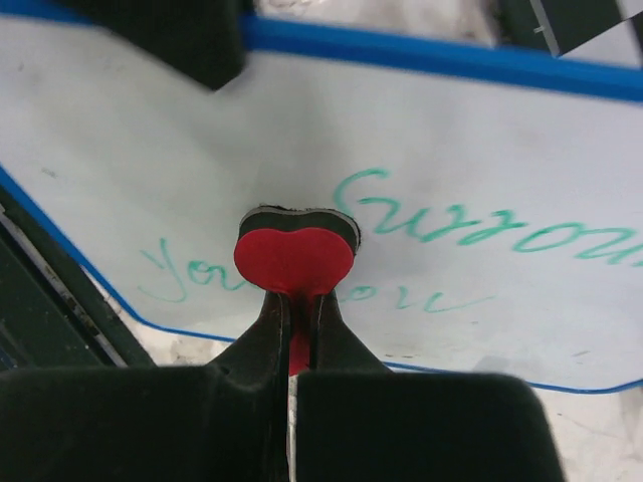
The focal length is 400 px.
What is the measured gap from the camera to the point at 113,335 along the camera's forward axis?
288mm

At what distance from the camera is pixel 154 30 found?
2.74 inches

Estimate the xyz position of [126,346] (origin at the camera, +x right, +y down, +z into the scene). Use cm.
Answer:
(-14.6, 7.6, 28.8)

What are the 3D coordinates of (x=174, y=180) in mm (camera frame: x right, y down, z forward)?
(-42, -18, 111)

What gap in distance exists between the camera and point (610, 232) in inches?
4.44

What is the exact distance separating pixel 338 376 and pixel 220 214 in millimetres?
98

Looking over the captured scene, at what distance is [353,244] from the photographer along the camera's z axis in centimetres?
11.7

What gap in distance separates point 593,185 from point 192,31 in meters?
0.098

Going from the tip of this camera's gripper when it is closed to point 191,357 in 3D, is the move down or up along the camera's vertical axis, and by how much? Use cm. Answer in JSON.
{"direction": "down", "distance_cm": 6.3}

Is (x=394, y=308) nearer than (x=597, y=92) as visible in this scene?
No

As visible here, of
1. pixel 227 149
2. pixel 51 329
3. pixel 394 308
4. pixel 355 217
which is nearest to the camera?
pixel 227 149

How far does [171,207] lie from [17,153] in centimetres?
4.2

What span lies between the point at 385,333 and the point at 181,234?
11.5 cm

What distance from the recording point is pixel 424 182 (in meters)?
0.105

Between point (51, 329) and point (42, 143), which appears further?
point (51, 329)

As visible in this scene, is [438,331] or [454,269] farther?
[438,331]

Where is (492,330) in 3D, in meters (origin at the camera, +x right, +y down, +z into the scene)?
(0.080, 0.042, 0.187)

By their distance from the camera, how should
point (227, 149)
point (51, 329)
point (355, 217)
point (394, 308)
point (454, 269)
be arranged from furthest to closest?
point (51, 329) > point (394, 308) > point (454, 269) > point (355, 217) > point (227, 149)

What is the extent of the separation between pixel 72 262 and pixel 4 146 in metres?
0.192

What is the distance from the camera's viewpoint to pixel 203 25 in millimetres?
68

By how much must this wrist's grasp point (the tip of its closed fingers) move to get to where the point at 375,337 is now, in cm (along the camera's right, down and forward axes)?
(3.3, 3.1, 6.0)

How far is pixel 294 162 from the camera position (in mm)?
102

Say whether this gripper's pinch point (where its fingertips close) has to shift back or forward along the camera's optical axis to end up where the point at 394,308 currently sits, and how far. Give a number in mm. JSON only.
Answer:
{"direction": "forward", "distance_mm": 27}

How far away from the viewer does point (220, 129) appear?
0.093 metres

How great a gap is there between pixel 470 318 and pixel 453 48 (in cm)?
13.2

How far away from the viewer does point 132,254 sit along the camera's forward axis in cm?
15.4

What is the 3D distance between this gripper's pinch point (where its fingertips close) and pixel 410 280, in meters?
0.040
